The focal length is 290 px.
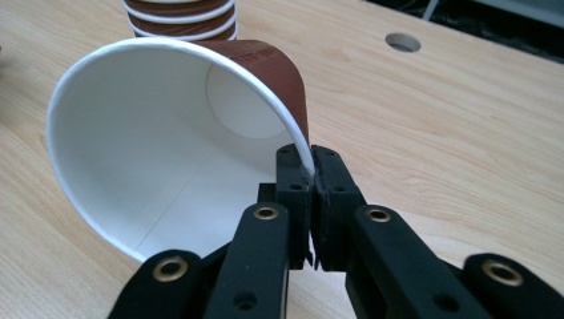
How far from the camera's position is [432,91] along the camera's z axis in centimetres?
33.9

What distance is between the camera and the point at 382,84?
0.341 meters

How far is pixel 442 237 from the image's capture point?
225 mm

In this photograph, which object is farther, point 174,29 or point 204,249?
point 174,29

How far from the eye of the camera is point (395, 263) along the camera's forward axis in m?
0.056

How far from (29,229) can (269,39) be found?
0.320m

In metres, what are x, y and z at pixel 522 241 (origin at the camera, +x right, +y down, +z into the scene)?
(0.192, 0.064, 0.228)

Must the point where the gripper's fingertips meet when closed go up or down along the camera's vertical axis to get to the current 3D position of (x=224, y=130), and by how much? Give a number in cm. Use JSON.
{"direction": "up", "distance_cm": 2.8}

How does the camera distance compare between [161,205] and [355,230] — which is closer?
[355,230]

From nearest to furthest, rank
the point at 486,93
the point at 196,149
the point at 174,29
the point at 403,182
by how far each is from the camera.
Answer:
the point at 196,149 < the point at 174,29 < the point at 403,182 < the point at 486,93

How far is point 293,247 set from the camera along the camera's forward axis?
0.082 meters

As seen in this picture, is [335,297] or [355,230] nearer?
[355,230]

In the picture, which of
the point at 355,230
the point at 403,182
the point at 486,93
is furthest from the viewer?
the point at 486,93

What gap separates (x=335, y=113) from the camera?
0.998 feet

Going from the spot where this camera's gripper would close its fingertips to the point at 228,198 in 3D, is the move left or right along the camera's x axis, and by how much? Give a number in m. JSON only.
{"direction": "left", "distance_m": 0.040}

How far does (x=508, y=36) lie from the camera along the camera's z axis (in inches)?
64.39

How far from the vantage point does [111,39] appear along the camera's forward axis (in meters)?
0.361

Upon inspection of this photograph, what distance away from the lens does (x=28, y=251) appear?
0.654 feet

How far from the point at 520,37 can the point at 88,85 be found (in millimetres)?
2168

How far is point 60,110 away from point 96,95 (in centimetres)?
1.4

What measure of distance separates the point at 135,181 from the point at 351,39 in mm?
353

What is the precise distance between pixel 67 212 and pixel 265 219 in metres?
0.220

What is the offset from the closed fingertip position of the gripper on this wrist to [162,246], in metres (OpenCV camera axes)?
(-0.068, 0.035, 0.031)

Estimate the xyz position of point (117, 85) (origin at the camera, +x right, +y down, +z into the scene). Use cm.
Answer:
(-6.5, -3.0, 11.4)

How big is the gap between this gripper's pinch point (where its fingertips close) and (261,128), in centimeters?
9.3

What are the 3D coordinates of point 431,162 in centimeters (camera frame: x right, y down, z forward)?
(14.2, 0.2, 27.1)

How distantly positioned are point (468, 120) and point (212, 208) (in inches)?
11.48
